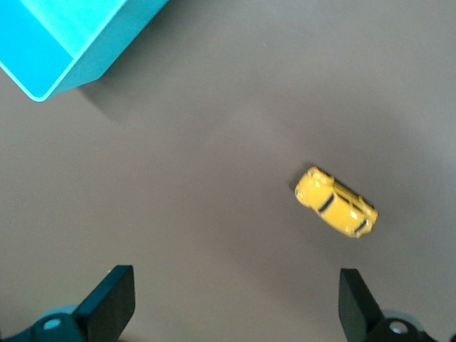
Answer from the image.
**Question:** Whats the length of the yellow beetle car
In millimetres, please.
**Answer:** 110

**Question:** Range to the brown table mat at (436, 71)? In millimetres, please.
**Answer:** 380

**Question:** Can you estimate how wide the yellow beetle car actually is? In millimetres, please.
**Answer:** 49

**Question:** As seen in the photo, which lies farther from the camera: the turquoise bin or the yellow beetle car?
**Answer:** yellow beetle car

